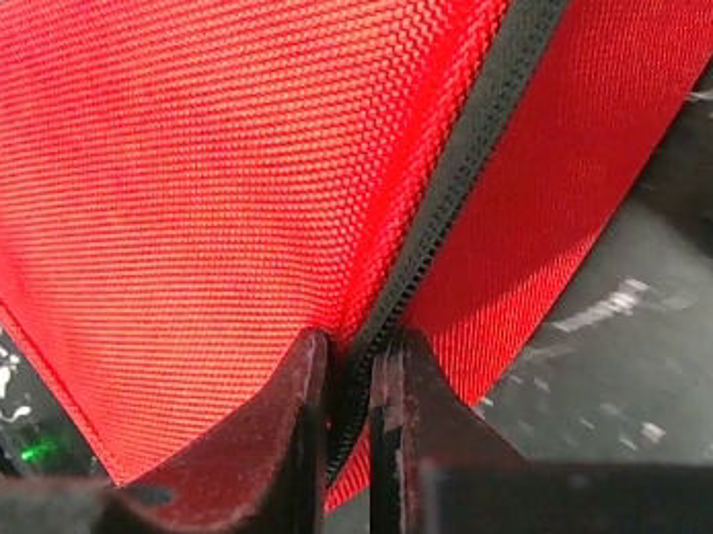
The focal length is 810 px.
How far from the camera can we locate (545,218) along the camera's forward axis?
165 mm

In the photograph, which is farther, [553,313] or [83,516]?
[553,313]

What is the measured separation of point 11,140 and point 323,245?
8.8 centimetres

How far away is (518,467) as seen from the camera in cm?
3.5

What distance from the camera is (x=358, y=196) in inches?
4.91

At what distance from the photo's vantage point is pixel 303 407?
10.1 centimetres

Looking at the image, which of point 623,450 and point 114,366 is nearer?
point 114,366

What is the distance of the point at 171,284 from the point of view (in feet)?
0.527

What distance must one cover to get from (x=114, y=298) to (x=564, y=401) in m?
0.121

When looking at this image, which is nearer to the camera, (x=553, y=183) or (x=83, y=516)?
(x=83, y=516)

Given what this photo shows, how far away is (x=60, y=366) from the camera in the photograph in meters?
0.205

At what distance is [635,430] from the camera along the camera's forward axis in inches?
8.18

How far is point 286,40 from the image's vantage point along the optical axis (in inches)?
4.84

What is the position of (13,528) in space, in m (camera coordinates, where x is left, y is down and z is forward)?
(0.014, 0.010, 0.033)

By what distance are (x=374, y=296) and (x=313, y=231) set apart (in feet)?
0.048

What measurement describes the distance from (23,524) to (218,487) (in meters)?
0.043

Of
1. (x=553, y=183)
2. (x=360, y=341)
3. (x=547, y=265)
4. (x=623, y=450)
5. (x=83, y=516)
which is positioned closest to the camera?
(x=83, y=516)

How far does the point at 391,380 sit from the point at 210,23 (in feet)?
0.213

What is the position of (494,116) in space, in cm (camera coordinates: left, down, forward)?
(-1.9, -2.1, 11.1)

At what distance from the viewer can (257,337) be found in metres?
0.150

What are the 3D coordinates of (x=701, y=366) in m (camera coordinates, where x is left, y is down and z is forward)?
(-0.084, 0.024, 0.192)

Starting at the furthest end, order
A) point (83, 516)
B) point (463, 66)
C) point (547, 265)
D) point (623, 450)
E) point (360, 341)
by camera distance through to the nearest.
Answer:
1. point (623, 450)
2. point (547, 265)
3. point (360, 341)
4. point (463, 66)
5. point (83, 516)
